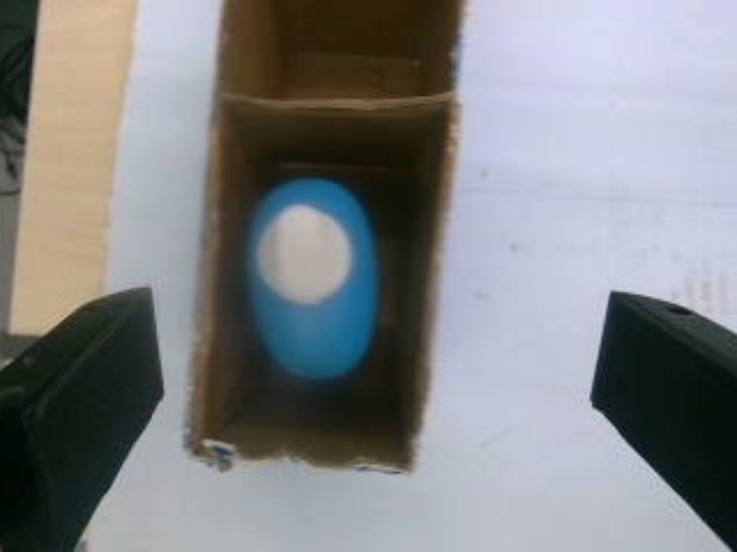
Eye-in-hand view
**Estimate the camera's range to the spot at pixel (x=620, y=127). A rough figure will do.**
Approx. 38 centimetres.

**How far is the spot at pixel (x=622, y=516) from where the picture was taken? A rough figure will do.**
Approx. 37 centimetres.

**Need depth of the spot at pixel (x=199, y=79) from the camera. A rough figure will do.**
Approx. 37 centimetres.

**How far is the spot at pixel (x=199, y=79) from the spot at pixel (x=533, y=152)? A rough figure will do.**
Approx. 26 centimetres.

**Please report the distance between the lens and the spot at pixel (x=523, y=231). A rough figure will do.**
Approx. 38 centimetres.

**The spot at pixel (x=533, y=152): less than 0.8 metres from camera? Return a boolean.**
True

